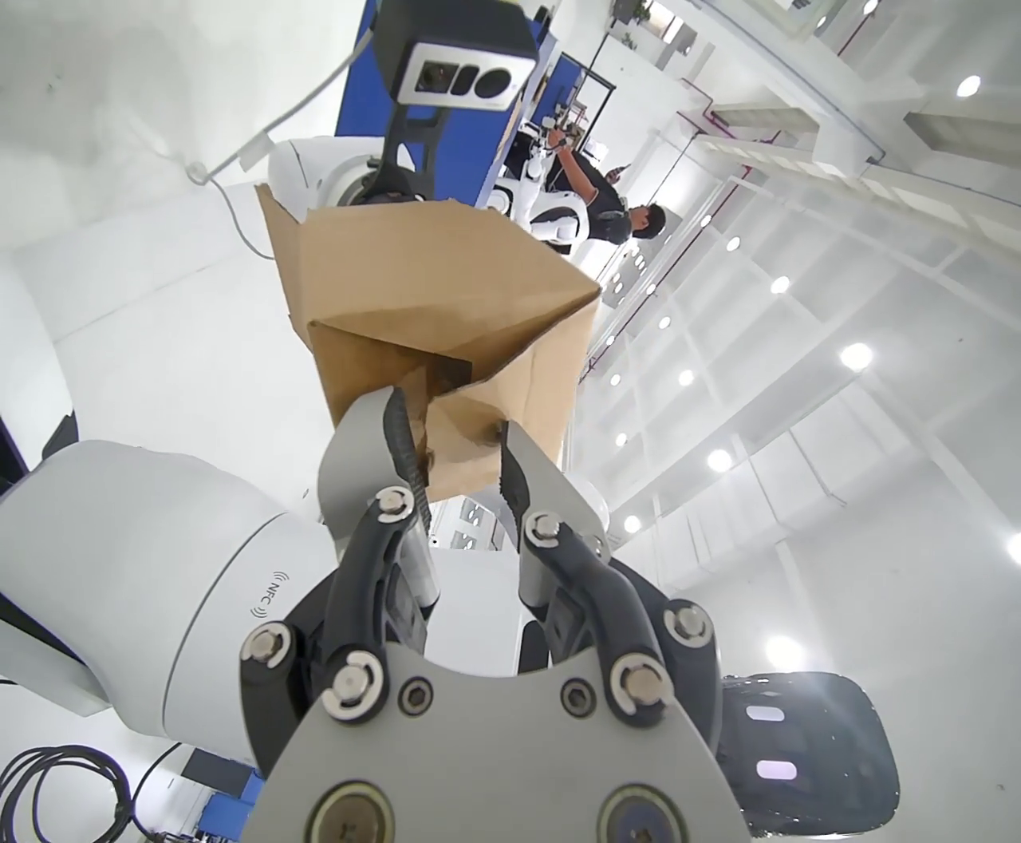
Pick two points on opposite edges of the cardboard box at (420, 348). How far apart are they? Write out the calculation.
Actual size ≈ 9.1 cm
Endpoints: (302, 338), (582, 362)
Size in the image = √((582 - 302)² + (362 - 338)²) = 281 px
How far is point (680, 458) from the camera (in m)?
5.937
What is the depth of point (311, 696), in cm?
6.7
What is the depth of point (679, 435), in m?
6.241
